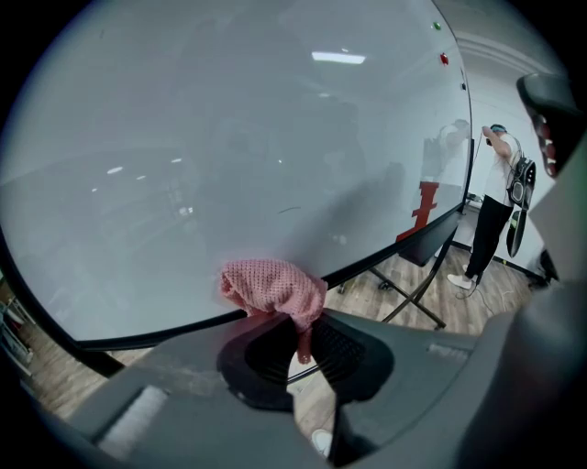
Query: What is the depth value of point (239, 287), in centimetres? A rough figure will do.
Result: 10 centimetres, roughly.
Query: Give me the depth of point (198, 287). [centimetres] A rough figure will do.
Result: Its depth is about 8 centimetres.
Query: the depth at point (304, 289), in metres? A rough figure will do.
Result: Roughly 0.10 metres from the viewpoint.
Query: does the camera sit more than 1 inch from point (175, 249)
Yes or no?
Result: yes
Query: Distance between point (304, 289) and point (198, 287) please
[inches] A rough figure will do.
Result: Approximately 3 inches.
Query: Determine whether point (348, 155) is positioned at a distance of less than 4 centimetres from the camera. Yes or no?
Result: no
